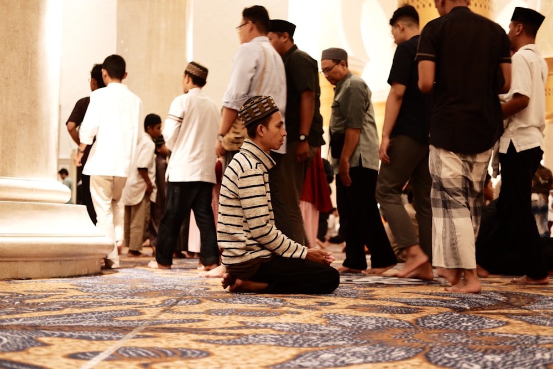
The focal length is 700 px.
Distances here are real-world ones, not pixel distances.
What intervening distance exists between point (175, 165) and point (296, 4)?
8939mm

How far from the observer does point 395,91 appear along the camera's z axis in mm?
4285

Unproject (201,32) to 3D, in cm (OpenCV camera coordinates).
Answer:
(-161, -323, 1484)

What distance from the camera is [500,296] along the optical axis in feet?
10.8

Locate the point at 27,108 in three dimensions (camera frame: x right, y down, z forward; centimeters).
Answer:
(-147, -45, 411)

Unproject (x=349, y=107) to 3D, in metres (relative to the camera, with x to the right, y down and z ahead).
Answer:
(0.51, -0.54, 4.88)

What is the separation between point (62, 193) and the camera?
14.1 ft

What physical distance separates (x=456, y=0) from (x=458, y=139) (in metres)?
0.79

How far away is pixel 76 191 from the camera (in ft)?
46.8

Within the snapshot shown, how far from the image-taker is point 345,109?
491cm

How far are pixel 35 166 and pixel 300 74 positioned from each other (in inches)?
69.8

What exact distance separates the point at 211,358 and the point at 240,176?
162cm

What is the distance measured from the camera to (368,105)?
16.6 ft

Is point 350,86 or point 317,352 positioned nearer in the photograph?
point 317,352

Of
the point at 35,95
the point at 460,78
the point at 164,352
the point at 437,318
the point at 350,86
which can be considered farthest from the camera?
the point at 350,86

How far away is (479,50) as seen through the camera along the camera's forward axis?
3504mm

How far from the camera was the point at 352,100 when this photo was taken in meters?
4.89

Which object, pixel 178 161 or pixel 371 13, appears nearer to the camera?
pixel 178 161

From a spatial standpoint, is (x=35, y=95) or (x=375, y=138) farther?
(x=375, y=138)

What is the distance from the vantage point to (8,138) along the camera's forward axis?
399 cm

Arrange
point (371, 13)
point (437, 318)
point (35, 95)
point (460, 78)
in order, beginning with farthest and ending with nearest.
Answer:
point (371, 13)
point (35, 95)
point (460, 78)
point (437, 318)

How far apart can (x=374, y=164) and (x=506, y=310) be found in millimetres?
2222

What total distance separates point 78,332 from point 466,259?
6.65ft
